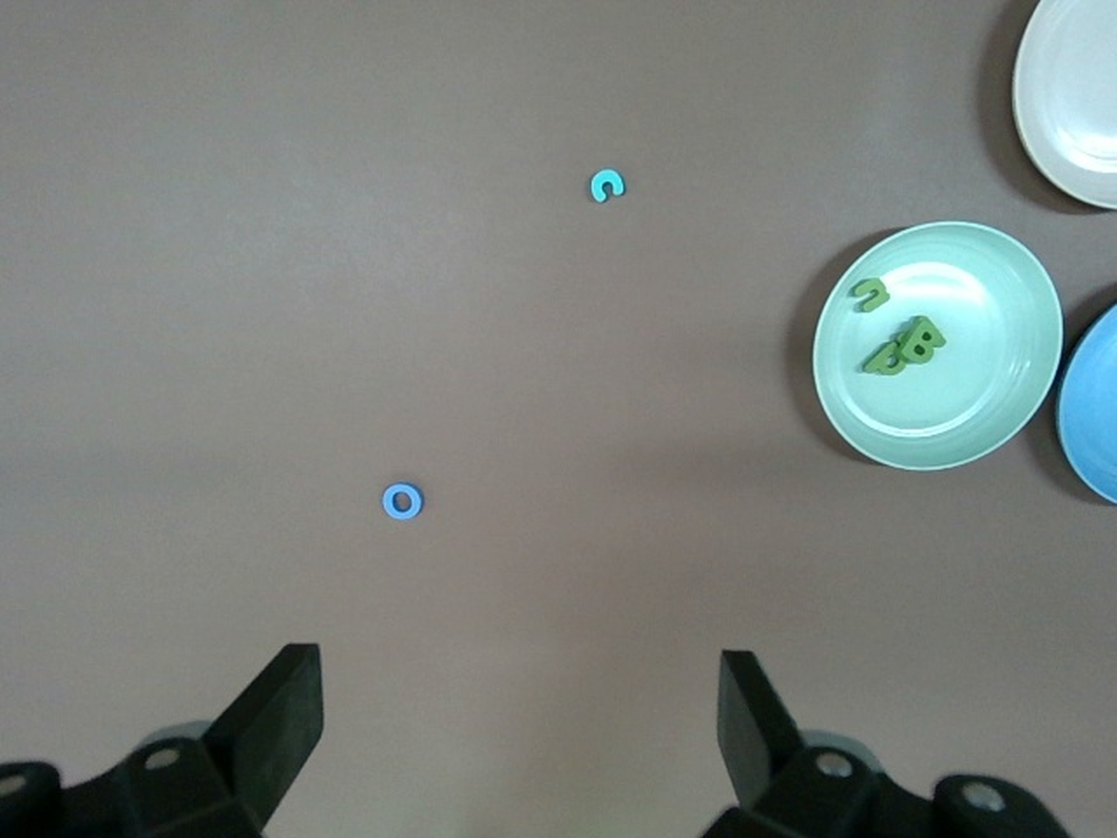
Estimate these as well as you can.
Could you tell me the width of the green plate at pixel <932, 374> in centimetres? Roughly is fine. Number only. 19
